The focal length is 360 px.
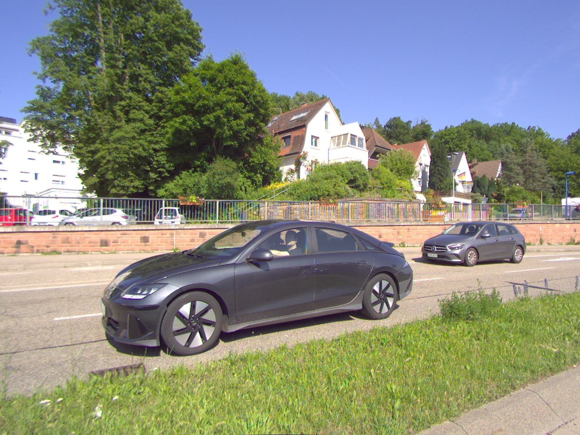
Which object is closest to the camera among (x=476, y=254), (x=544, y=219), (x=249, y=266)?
(x=249, y=266)

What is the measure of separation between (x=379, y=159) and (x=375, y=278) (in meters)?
32.0

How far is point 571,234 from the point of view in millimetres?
25786

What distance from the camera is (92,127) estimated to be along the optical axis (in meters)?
27.4

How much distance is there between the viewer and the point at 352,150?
3594cm

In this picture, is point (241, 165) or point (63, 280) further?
point (241, 165)

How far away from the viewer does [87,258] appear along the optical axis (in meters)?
10.9

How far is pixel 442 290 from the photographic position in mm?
7649

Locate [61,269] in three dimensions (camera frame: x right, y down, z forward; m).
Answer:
(-6.14, 1.33, 9.47)

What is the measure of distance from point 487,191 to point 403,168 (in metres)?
34.4

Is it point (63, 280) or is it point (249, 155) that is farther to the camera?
point (249, 155)

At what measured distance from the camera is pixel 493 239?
13.4 meters

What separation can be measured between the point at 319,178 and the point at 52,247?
17068mm

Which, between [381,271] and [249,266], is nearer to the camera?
[249,266]

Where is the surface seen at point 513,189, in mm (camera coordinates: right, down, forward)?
(39276, -4695, 63451)

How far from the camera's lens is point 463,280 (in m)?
9.13

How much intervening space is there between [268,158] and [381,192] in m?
9.68

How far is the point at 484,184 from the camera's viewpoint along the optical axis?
2417 inches

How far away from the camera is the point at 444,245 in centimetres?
1290

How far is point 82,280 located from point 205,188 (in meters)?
19.1

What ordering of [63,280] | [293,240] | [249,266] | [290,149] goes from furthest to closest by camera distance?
1. [290,149]
2. [63,280]
3. [293,240]
4. [249,266]

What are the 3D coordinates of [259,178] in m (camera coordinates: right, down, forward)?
(-2.64, -3.21, 30.87)

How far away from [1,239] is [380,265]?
12917 millimetres
